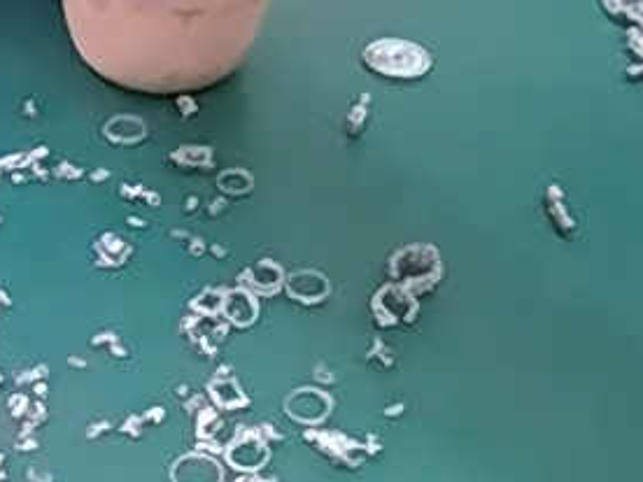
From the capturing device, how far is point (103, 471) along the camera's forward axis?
56.9cm

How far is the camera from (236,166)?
29.24 inches

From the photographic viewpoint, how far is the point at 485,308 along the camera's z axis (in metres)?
0.680

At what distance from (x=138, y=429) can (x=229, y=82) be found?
0.290m

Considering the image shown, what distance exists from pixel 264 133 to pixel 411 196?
3.82 inches

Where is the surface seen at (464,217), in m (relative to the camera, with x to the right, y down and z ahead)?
(0.077, -0.013, 0.728)

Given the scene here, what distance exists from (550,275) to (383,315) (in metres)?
0.101

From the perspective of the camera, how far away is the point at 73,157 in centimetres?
73.2

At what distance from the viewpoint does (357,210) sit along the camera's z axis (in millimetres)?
722

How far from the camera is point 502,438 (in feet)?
2.022

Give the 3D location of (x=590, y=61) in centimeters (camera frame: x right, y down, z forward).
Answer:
(17.2, -11.6, 86.6)

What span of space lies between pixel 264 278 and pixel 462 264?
107mm

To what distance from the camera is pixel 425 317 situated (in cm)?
67.1

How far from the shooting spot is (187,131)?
0.764m

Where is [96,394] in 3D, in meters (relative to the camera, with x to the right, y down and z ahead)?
(-0.105, 0.072, 0.599)

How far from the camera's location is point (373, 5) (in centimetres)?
88.0

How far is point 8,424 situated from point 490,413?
0.226 meters
